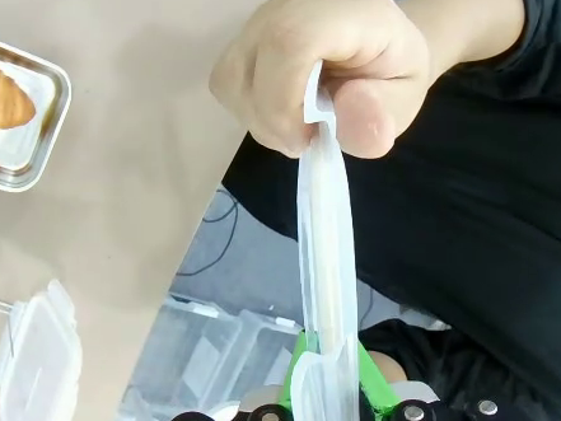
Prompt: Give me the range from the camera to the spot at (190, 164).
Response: The depth is 56.3 centimetres.

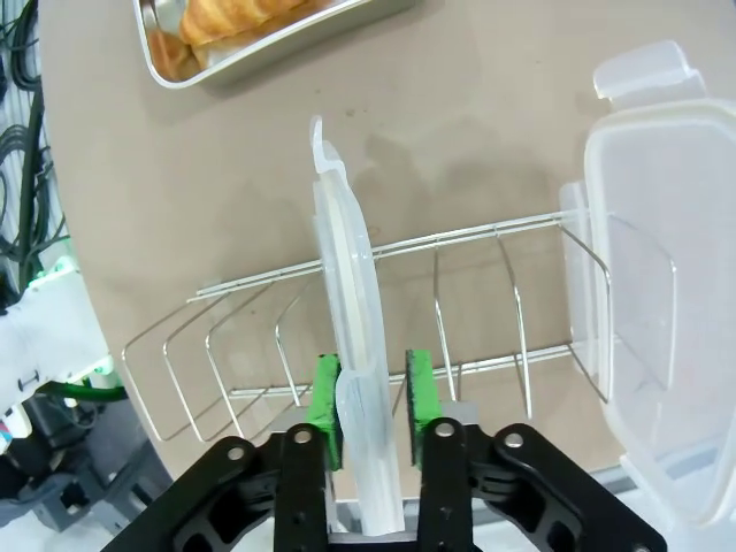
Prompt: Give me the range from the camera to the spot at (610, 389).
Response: The depth is 22.6 centimetres.

